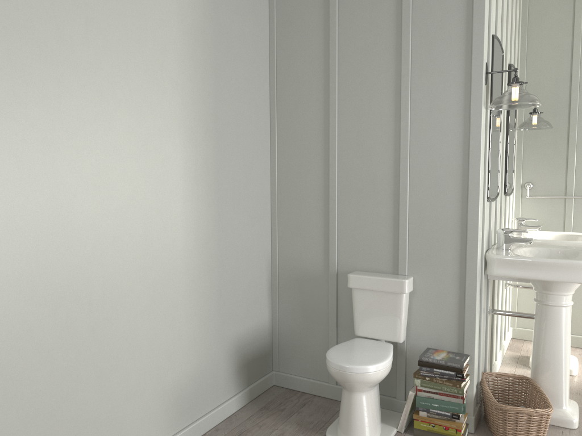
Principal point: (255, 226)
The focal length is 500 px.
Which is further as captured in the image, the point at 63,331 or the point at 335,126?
the point at 335,126

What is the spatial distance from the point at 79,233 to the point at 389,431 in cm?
180

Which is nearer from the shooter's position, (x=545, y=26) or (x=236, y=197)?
(x=236, y=197)

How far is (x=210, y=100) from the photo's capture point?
8.30ft

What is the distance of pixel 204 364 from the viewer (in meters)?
2.58

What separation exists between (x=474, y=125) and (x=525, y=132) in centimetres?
178

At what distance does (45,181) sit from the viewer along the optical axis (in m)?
1.76

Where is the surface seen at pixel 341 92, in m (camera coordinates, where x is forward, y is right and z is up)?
(2.78, 0.47, 0.74)

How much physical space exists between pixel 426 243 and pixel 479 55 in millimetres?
943

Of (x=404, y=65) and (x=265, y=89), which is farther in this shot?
(x=265, y=89)

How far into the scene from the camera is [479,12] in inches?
93.1

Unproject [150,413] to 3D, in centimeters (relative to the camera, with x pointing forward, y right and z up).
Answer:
(226, -47, -84)

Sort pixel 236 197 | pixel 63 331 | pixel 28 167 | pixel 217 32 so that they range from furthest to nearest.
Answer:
pixel 236 197 > pixel 217 32 > pixel 63 331 > pixel 28 167

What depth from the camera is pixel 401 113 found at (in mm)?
2601

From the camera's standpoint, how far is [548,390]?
2662 millimetres

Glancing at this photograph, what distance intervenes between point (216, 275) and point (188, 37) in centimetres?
119

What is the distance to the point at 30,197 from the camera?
1.72 metres

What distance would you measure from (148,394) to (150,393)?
0.02 m

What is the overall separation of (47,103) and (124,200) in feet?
1.61

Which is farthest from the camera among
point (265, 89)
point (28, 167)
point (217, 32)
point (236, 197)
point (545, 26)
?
point (545, 26)

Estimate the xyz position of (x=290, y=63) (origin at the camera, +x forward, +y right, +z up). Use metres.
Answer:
(2.93, 0.20, 0.95)

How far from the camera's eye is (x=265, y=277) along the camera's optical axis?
3057 mm

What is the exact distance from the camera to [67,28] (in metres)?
1.81
